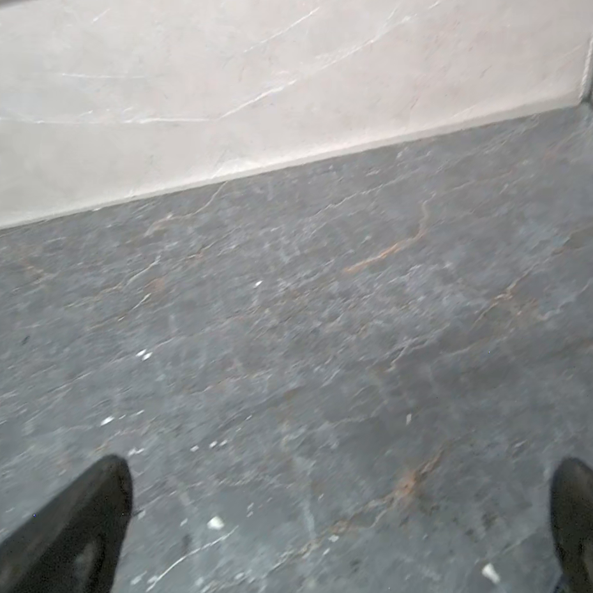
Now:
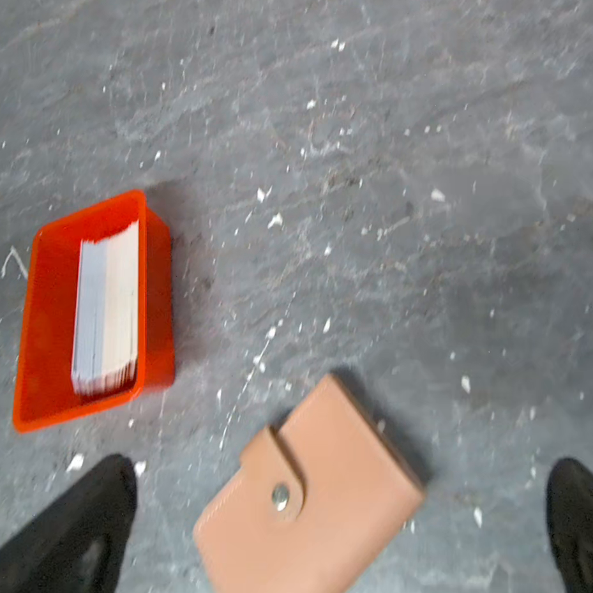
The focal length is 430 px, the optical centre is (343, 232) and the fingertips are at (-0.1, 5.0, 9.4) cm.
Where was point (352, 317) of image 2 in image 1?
out of view
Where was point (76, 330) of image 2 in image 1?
out of view
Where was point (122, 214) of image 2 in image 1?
out of view
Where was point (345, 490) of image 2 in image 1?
out of view
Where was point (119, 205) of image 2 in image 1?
out of view
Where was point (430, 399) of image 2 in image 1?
out of view
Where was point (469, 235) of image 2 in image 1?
[241, 572]
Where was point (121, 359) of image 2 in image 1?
out of view
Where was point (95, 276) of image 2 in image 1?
out of view
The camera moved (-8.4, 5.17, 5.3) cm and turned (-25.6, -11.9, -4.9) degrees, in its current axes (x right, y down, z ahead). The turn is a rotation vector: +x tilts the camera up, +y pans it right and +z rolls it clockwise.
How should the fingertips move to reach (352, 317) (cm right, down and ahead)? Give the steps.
Match in image 1: out of view, so can't triangulate
Depth by eye ≈ 25.9 cm
Right of the camera ≈ 0.5 cm
Down from the camera ≈ 4.8 cm
From the fingertips = (right, down, depth) - fingertips = (0.5, 4.8, 25.9) - (-0.1, 5.0, 9.4) = (0.6, -0.2, 16.5) cm
Between the fingers? no
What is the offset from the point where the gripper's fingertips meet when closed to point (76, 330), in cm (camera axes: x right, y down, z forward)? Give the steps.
Match in image 1: out of view, so can't triangulate
Depth by eye ≈ 26.6 cm
Right of the camera ≈ -16.4 cm
Down from the camera ≈ 5.7 cm
From the fingertips = (right, down, depth) - fingertips = (-16.4, 5.7, 26.6) - (-0.1, 5.0, 9.4) = (-16.3, 0.7, 17.2) cm
Between the fingers? no
